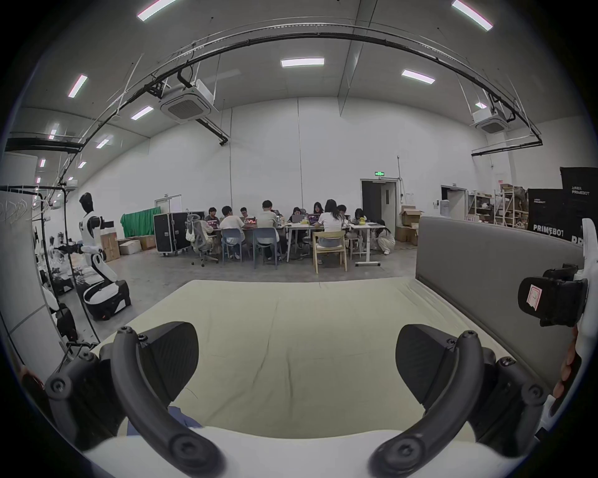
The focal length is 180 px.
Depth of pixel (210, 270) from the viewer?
About 3.17 metres.

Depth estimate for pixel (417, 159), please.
I'd say 5.46 metres.

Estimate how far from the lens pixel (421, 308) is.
Maybe 0.81 metres.

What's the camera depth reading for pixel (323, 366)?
Estimated at 0.54 metres.

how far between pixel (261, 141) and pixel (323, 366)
Roughly 6.64 metres.

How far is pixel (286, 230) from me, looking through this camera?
3.80 metres from the camera.

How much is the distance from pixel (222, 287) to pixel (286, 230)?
Approximately 2.60 metres.

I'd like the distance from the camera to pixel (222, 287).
1.29 metres, roughly.

